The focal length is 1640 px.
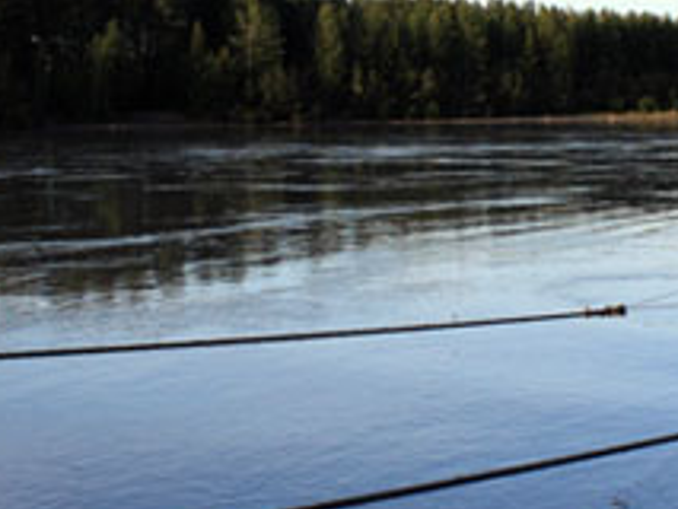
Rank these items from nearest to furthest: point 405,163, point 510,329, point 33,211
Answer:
point 510,329 → point 33,211 → point 405,163

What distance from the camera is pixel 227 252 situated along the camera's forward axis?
2034 centimetres

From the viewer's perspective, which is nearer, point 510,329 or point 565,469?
point 565,469

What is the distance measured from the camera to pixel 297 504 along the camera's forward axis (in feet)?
26.5

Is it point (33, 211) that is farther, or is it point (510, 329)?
point (33, 211)

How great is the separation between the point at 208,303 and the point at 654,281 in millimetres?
4759

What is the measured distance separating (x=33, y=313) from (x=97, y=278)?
2710 mm

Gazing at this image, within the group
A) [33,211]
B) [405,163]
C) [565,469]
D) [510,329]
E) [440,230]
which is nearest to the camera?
[565,469]

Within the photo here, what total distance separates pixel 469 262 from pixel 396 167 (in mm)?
27629

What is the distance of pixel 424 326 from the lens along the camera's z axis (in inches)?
510

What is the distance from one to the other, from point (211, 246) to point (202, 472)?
1262 centimetres

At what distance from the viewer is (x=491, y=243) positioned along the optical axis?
21253 millimetres

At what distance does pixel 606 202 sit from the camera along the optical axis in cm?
2960

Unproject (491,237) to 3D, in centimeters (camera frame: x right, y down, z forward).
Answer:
(208, -24, 2218)

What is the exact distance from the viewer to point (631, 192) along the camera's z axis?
106ft

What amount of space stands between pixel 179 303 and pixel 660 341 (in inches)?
189

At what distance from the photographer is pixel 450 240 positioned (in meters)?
21.8

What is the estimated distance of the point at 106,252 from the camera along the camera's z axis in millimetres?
20456

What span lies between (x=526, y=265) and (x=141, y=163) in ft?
106

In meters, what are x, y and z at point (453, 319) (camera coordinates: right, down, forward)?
(1.00, 0.57, 14.21)

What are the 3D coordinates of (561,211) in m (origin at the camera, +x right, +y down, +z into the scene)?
(3.71, -0.71, 27.07)

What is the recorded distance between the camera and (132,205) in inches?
1171
